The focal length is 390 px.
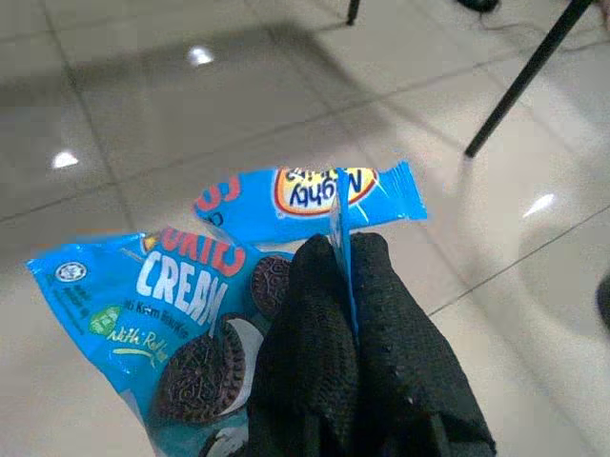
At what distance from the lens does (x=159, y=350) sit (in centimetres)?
11.8

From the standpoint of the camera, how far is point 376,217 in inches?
4.97

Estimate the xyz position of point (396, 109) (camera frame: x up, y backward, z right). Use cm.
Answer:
(31.9, -103.0, 23.7)

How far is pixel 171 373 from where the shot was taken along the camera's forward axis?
0.367 feet

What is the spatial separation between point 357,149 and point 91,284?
87.2cm

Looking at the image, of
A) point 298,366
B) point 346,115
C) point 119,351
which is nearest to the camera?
point 298,366

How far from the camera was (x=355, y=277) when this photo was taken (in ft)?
0.238

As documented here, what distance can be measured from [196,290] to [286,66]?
103.1 cm

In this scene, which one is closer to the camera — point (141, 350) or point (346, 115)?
point (141, 350)

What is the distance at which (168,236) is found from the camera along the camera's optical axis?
0.137 meters

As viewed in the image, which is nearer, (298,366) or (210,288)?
(298,366)

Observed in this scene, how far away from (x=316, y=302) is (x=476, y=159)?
3.403 ft

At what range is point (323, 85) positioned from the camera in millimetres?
1035

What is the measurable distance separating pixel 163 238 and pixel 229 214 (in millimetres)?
25

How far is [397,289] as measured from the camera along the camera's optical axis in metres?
0.070

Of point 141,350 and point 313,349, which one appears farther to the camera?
point 141,350

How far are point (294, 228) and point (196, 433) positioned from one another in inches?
2.72

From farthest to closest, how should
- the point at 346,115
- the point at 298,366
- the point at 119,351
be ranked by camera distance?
the point at 346,115, the point at 119,351, the point at 298,366

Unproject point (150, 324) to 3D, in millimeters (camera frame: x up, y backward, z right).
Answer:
(-30, -122, -50)

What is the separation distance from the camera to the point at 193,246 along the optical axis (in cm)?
13.5

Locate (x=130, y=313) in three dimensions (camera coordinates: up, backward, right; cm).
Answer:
(-2.7, -12.3, -5.7)

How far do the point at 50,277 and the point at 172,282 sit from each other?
0.124 feet

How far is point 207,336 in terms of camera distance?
0.117 meters
